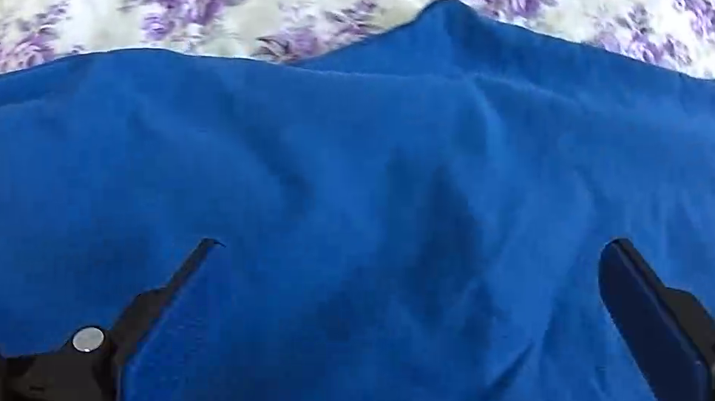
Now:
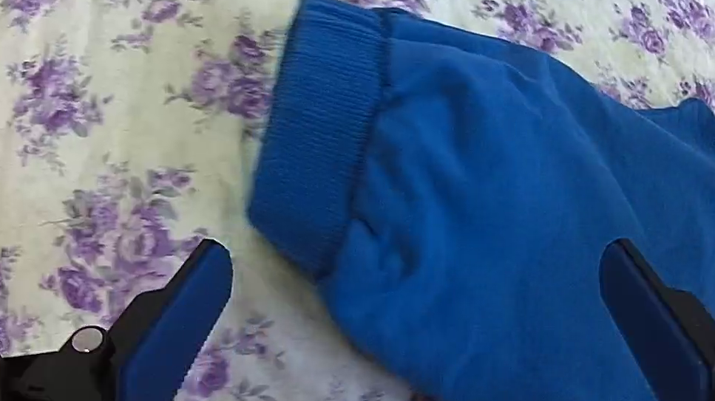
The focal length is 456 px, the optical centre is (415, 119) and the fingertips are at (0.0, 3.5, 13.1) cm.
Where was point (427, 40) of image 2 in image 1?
out of view
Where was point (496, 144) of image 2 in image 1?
[33, 202]
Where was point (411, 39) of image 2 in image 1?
out of view
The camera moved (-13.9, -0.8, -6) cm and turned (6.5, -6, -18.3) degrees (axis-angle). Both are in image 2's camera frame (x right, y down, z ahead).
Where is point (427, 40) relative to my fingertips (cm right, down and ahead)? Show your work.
In image 1: out of view, so can't triangulate
Depth by eye ≈ 17.3 cm
Right of the camera = (x − centre x) × depth / focal length = (427 − 415) × 17.3 / 456 = 0.5 cm
Down from the camera = (y − centre y) × depth / focal length = (40 − 119) × 17.3 / 456 = -3.0 cm
Offset = (right, down, depth) − fingertips = (0.5, -3.0, 17.3) − (0.0, 3.5, 13.1) = (0.5, -6.5, 4.2) cm
Between the fingers? no
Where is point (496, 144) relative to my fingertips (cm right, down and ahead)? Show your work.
In image 1: (33, 202)
Lens distortion: too large to triangulate
Depth by eye ≈ 16.3 cm
Right of the camera = (x − centre x) × depth / focal length = (496 − 415) × 16.3 / 456 = 2.9 cm
Down from the camera = (y − centre y) × depth / focal length = (144 − 119) × 16.3 / 456 = 0.9 cm
Offset = (right, down, depth) − fingertips = (2.9, 0.9, 16.3) − (0.0, 3.5, 13.1) = (2.9, -2.6, 3.2) cm
Between the fingers? no
